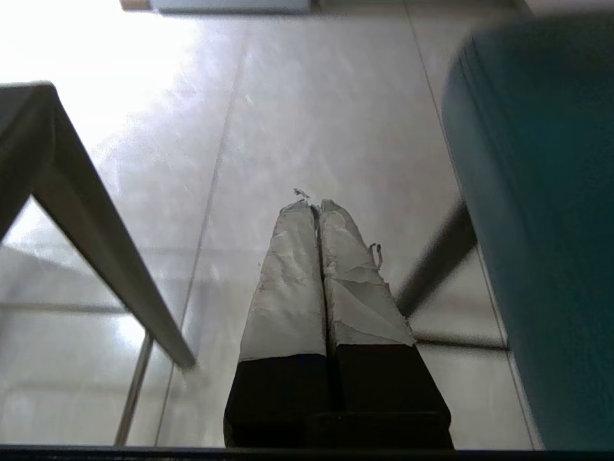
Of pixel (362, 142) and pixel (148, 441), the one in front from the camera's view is pixel (148, 441).
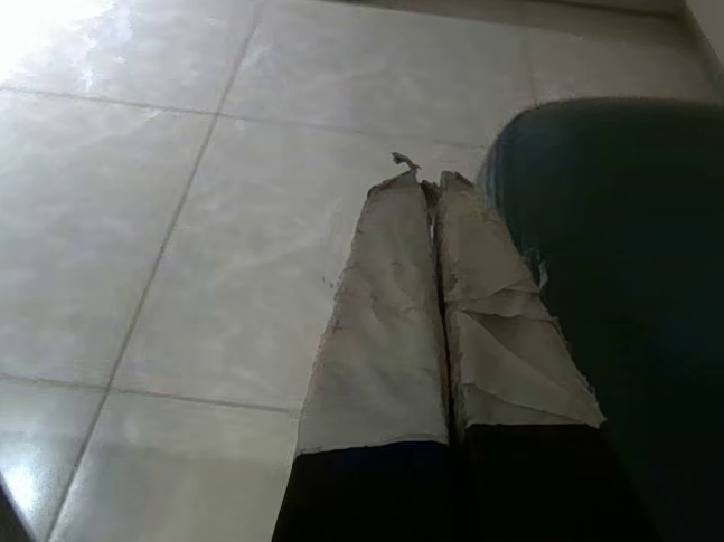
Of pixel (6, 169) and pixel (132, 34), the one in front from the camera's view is pixel (6, 169).
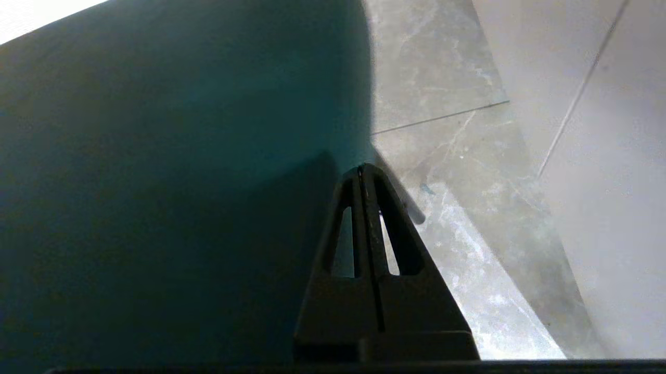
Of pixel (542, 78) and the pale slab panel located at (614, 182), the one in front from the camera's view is the pale slab panel located at (614, 182).
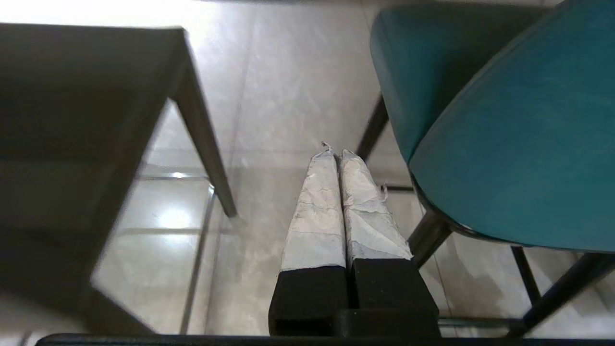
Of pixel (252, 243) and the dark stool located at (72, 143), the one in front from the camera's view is the dark stool located at (72, 143).
